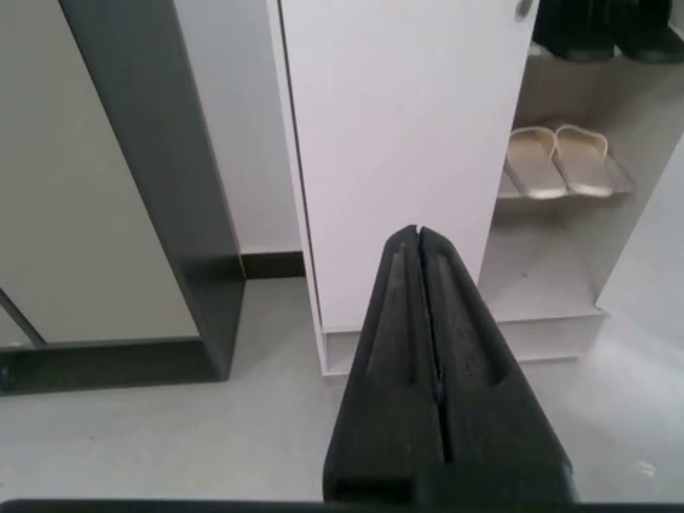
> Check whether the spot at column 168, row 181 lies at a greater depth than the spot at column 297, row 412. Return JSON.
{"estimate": false}
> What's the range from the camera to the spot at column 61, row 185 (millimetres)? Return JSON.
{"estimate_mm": 517}
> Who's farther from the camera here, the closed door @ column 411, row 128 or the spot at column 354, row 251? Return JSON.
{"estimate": "spot at column 354, row 251"}
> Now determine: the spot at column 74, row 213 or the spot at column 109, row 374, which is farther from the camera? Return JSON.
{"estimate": "spot at column 109, row 374"}
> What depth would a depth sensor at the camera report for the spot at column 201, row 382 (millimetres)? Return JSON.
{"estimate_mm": 771}
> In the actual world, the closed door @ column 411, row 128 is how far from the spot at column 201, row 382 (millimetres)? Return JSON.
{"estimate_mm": 538}
